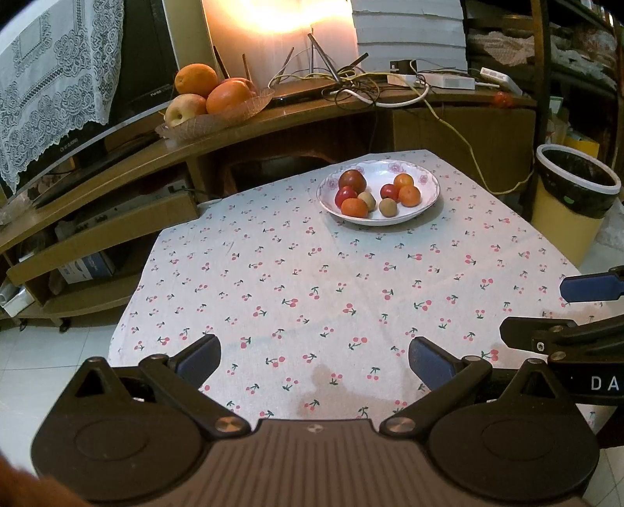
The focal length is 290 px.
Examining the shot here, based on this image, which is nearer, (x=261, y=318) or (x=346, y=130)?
(x=261, y=318)

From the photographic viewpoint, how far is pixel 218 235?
1.465 ft

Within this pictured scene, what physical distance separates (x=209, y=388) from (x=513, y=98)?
32.13 inches

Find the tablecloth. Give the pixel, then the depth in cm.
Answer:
(312, 280), 33.8 cm

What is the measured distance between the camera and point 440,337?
248 mm

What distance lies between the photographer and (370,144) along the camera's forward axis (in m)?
0.63

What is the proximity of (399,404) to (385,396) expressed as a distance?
0.01m

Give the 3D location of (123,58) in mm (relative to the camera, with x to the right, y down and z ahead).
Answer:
(-462, -513, 443)

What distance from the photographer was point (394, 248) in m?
0.35

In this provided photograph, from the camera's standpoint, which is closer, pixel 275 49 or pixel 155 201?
pixel 155 201

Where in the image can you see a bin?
[573,202]

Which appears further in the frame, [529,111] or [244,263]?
[529,111]

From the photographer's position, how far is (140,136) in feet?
2.19

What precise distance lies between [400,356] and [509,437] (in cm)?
20.4

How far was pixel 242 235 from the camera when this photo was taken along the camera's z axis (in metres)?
0.43

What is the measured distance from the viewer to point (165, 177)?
20.44 inches

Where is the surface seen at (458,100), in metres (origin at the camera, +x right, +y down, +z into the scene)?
(0.316, -0.371, 0.500)

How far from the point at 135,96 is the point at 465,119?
77.8 cm

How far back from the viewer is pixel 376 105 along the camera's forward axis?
469 millimetres
